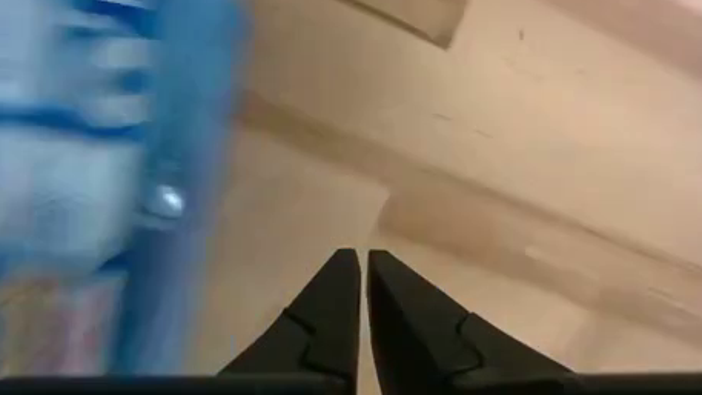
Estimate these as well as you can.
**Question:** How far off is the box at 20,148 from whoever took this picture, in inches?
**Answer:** ~5.4 inches

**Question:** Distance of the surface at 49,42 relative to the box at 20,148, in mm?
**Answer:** ~31 millimeters

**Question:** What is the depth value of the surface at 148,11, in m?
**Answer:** ~0.138 meters

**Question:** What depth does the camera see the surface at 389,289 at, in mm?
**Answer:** ~86 millimeters

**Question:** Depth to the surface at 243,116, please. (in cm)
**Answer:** ~14.4 centimeters

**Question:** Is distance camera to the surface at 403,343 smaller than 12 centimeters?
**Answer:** yes

